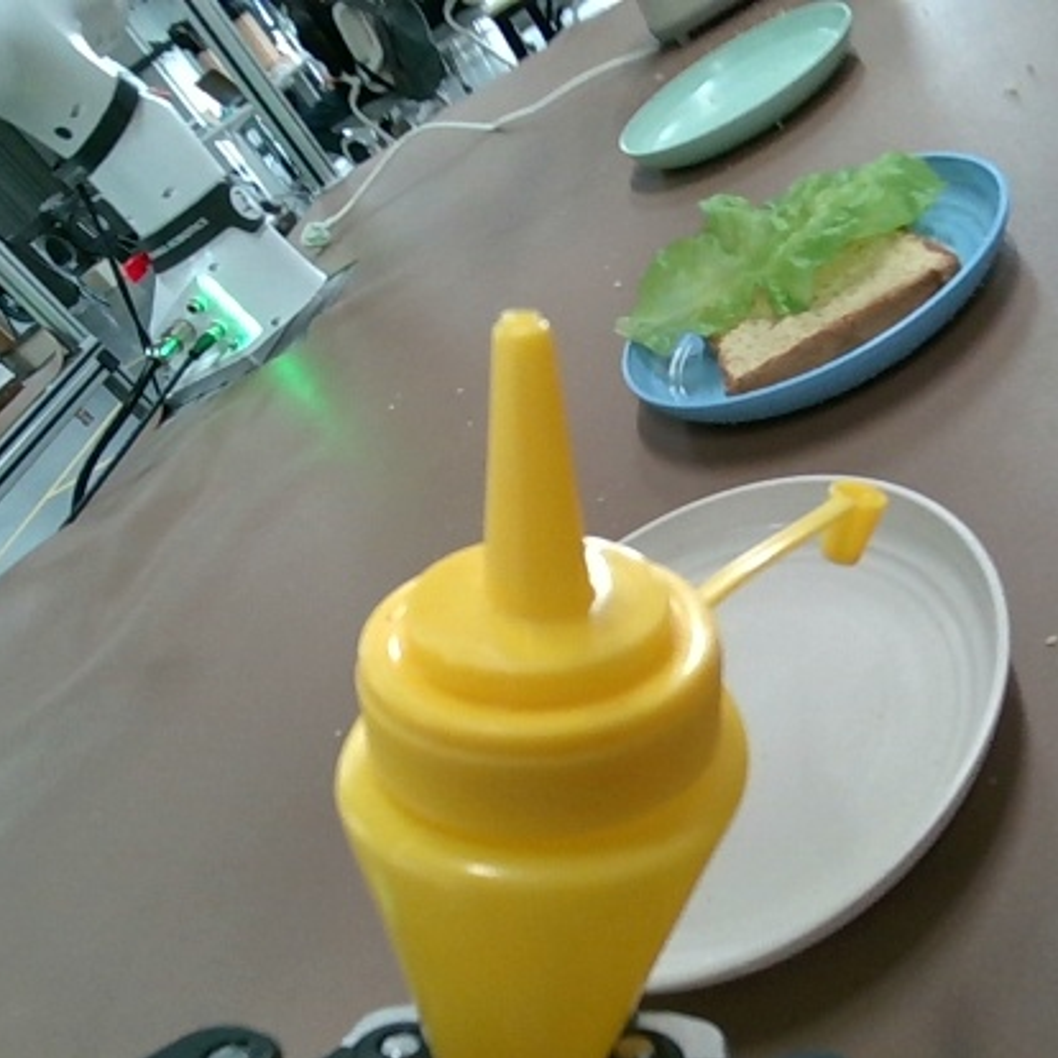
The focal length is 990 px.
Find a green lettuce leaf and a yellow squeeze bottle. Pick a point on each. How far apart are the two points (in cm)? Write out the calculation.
Green lettuce leaf: pixel (757, 256), depth ≈ 49.5 cm
Yellow squeeze bottle: pixel (545, 755), depth ≈ 8.8 cm
Gap across the image ≈ 20.5 cm
Depth gap = 49.5 − 8.8 = 40.7 cm
Straight-line distance = √(gap across the image² + depth gap²) = √(20.5² + 40.7²) = 45.6 cm
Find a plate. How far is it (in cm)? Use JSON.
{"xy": [870, 665], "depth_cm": 31.3}
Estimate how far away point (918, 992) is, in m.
0.24
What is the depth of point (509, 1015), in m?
0.10
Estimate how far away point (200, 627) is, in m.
0.62
